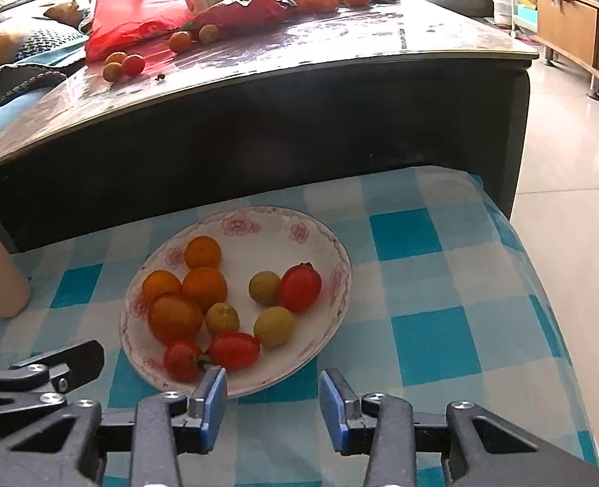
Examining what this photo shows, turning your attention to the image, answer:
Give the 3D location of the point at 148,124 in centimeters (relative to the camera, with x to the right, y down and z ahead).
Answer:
(-13.6, -11.2, 33.3)

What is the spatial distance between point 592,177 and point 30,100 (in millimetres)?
1270

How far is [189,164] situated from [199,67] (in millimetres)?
102

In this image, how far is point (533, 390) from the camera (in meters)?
0.215

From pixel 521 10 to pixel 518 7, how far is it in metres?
0.060

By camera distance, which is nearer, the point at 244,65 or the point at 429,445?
the point at 429,445

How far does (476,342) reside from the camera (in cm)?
25.0

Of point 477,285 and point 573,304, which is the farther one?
point 573,304

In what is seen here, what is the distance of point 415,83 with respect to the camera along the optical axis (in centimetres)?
32.2

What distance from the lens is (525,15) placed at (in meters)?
1.541

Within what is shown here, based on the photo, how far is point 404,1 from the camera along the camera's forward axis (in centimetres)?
55.2

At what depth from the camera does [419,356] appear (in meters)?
0.253

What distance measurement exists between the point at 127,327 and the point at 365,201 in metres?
0.239

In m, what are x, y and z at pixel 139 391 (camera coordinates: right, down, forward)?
(-0.122, 0.111, 0.271)

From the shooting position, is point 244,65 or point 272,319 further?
point 244,65

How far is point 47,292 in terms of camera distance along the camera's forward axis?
37.1 cm

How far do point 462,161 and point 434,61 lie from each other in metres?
0.121

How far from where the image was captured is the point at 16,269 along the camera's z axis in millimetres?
351

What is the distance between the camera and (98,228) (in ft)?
1.385

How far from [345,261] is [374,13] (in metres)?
0.388

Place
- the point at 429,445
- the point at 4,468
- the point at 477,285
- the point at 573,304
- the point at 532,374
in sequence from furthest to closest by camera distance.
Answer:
the point at 573,304 > the point at 477,285 > the point at 532,374 > the point at 429,445 > the point at 4,468

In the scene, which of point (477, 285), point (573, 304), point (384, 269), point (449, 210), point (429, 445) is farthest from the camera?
point (573, 304)

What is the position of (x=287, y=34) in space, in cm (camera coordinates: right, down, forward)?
(-1.0, -24.2, 41.3)
